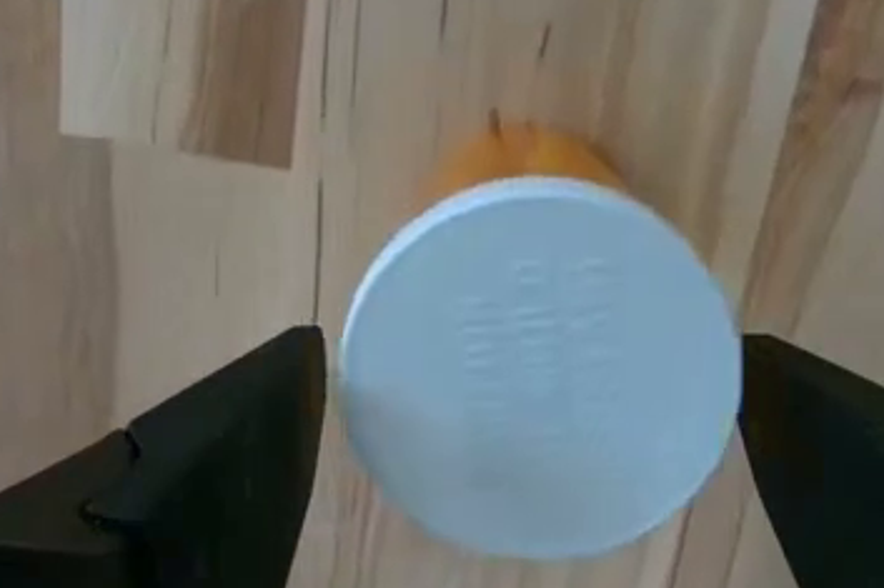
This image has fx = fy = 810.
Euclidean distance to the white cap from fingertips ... 2.0 centimetres
